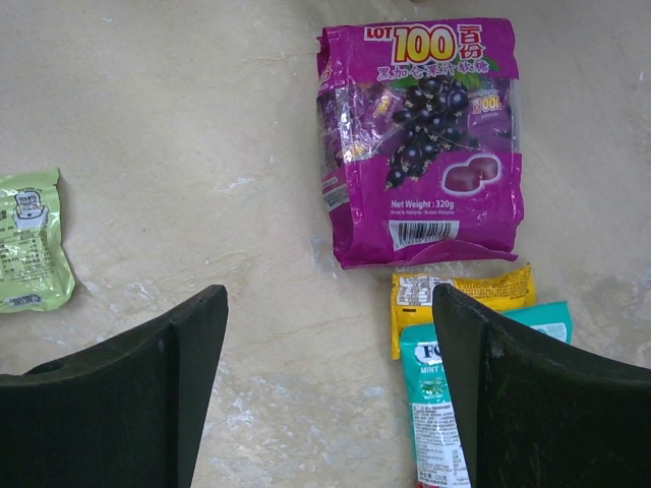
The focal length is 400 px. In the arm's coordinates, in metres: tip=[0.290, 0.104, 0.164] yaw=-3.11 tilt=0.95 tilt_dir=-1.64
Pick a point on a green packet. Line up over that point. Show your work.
Green packet: at (37, 280)
Where the gripper would land: (305, 280)
Offset right in the image ≈ -0.183 m
Offset up in the image ≈ 0.003 m
Image right, in the arm's axes = (cos(yaw), sin(yaw)) = (cos(-3.11), sin(-3.11)) = (-1.000, -0.032)
Image up, in the arm's axes = (-sin(yaw), cos(yaw)) = (0.032, -1.000)
Move = offset right * image right + offset up * image up = -0.183 * (-1.000, -0.032) + 0.003 * (0.032, -1.000) = (0.183, 0.003) m
Goal = tip + move = (0.290, 0.104) + (0.183, 0.003) = (0.473, 0.107) m
Length of the move = sqrt(0.183^2 + 0.003^2) = 0.183 m
Already lined up (within 0.02 m)? 0.183 >= 0.02, so no
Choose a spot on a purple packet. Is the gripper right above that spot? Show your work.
Purple packet: at (421, 182)
Where the gripper would land: (305, 280)
Offset right in the image ≈ 0.073 m
Offset up in the image ≈ 0.065 m
Image right, in the arm's axes = (cos(yaw), sin(yaw)) = (cos(-3.11), sin(-3.11)) = (-1.000, -0.032)
Image up, in the arm's axes = (-sin(yaw), cos(yaw)) = (0.032, -1.000)
Move = offset right * image right + offset up * image up = 0.073 * (-1.000, -0.032) + 0.065 * (0.032, -1.000) = (-0.071, -0.067) m
Goal = tip + move = (0.290, 0.104) + (-0.071, -0.067) = (0.219, 0.037) m
Length of the move = sqrt((-0.071)^2 + (-0.067)^2) = 0.098 m
Lined up (within 0.02 m)? 0.098 >= 0.02, so no
